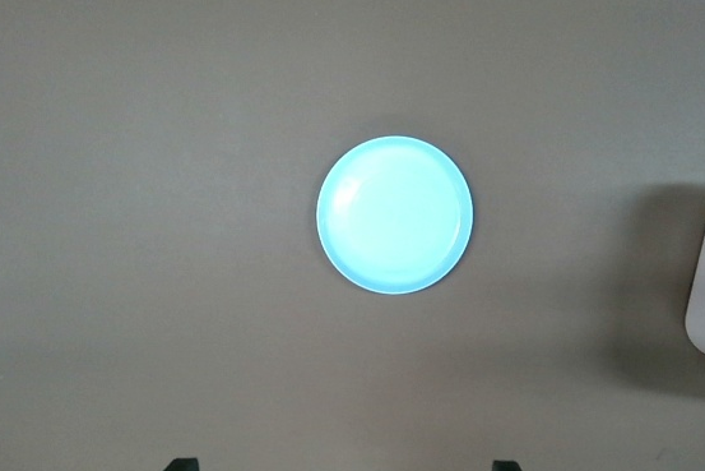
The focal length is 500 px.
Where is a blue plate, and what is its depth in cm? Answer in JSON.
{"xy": [393, 213], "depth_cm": 60.0}
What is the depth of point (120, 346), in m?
0.649
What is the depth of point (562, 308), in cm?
61.2
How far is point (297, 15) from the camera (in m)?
0.576
